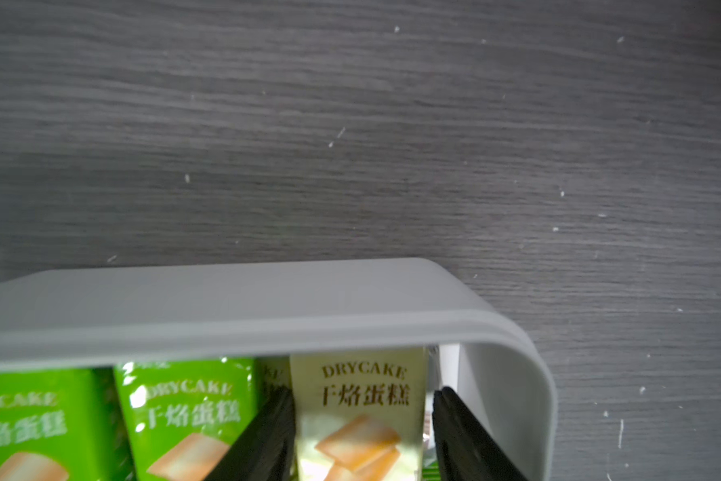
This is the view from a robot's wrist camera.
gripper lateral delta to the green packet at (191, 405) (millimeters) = 57 to the left
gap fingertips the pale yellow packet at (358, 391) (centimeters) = 1.7
